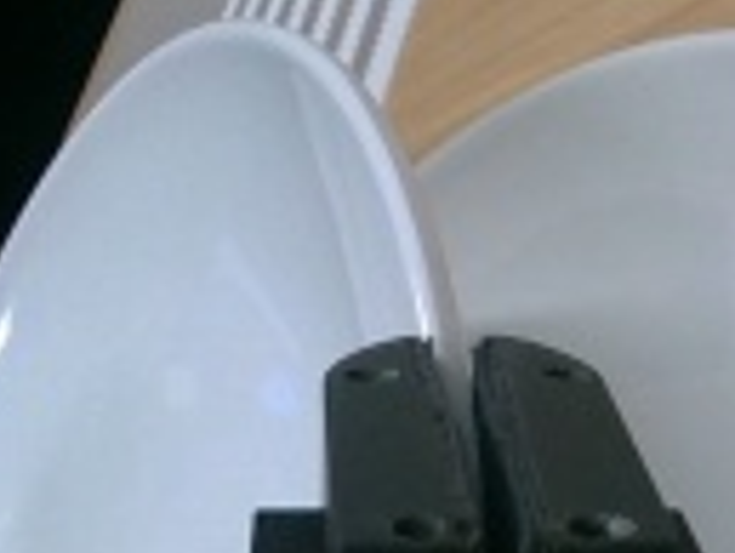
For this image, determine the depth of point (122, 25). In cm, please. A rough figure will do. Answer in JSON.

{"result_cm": 62}

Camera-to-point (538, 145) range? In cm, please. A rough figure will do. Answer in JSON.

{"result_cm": 19}

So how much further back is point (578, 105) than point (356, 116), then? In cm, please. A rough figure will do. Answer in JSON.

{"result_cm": 4}

